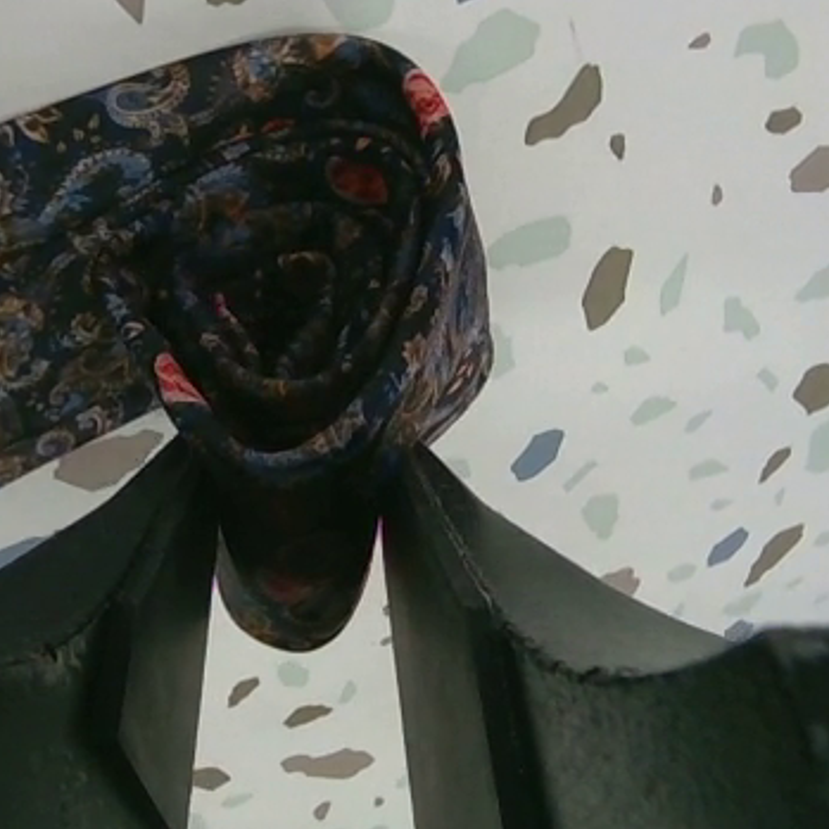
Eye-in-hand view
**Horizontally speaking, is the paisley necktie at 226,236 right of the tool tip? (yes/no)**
No.

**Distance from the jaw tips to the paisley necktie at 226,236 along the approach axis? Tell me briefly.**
About 0.03 m along the axis.

